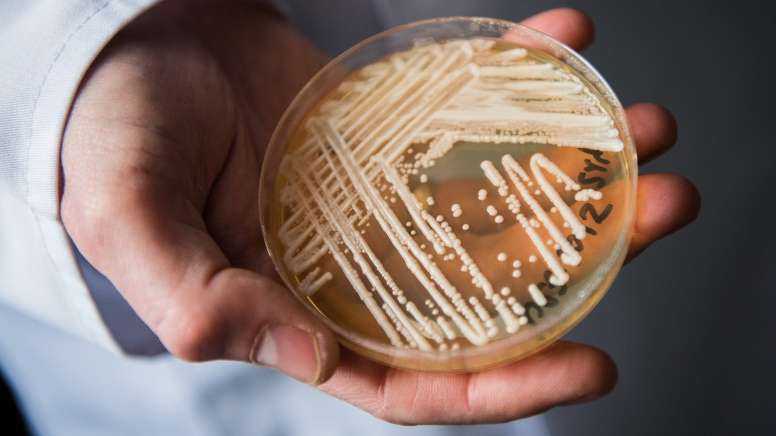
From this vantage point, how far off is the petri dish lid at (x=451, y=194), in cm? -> roughly 17 cm
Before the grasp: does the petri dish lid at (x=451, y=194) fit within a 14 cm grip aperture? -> yes
